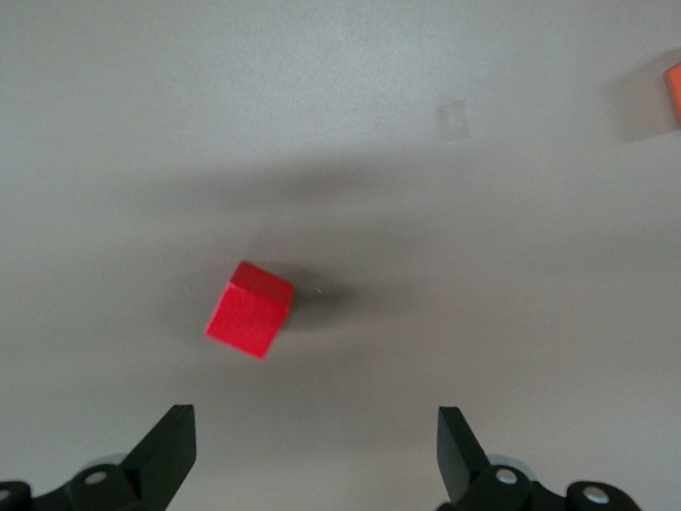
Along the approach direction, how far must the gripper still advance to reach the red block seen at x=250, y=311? approximately 143 mm
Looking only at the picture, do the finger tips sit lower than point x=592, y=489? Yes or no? no
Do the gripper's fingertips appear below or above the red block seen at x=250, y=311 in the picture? below
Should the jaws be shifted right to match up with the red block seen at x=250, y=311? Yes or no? no
